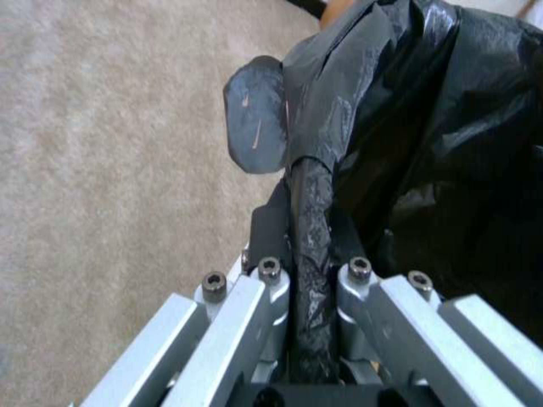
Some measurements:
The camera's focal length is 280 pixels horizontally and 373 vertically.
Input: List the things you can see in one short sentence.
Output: I can see a metal gripper, a black plastic bag and a beige carpet.
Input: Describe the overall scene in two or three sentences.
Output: A metal gripper with silver and dark grey linkages reaches in from the bottom of the view and closes around a gathered strip of shiny black plastic. The rest of the plastic spreads out toward the upper right, looking like a bag. Beige carpet covers the floor on the left.
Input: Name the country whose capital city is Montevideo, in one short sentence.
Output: Montevideo is the capital of Uruguay.
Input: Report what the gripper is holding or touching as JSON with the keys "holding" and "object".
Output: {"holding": true, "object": "gathered black plastic, likely part of a bag"}
Input: From this vantage point, how far off is the black bag @ 310,226? In mm, please. Reply in plain English.
Output: 95 mm, roughly.
Input: Point 38,29 is how far from the camera? In mm, please. Reply in plain English.
Output: Maybe 540 mm.
Input: Please compare point 52,331 and point 486,40 and say which is nearer to the camera. Reply in plain English.
Output: Looks like point 486,40.
Input: distance camera point 162,84
In mm, please. Reply in plain English.
Output: Approximately 620 mm.
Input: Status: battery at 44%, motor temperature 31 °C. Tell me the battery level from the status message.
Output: 44%
